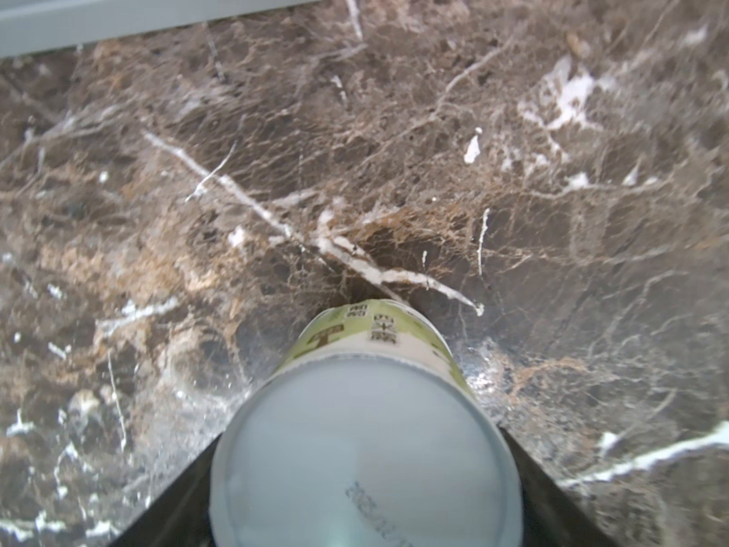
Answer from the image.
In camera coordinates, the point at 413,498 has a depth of 7 cm.
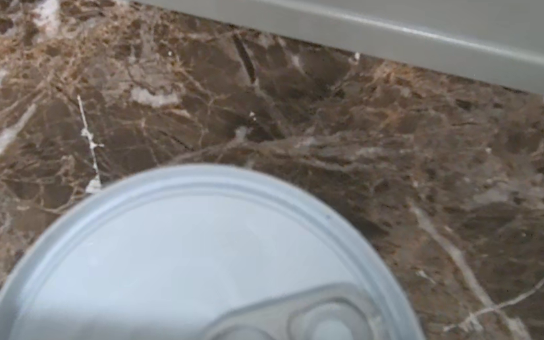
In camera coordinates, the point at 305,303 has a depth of 7 cm.
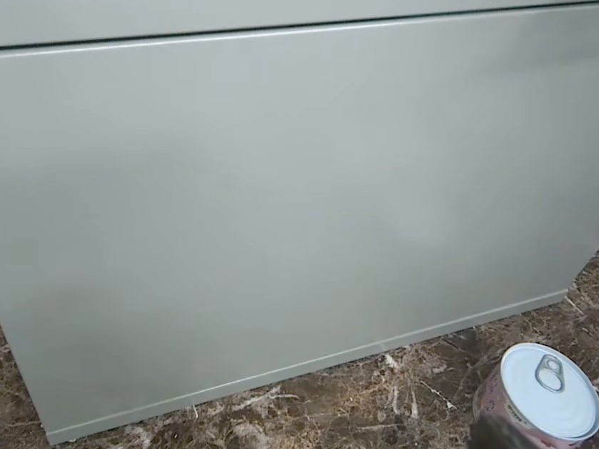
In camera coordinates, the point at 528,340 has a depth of 54 cm.
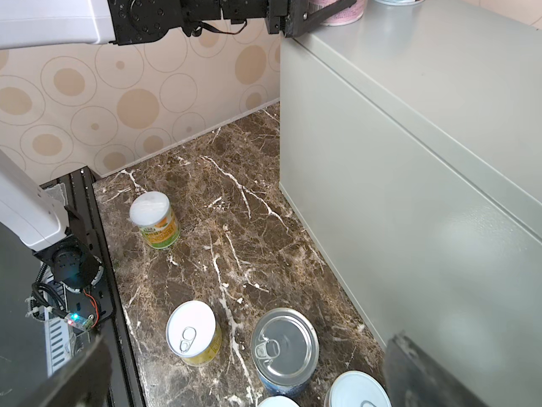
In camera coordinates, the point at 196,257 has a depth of 56 cm.
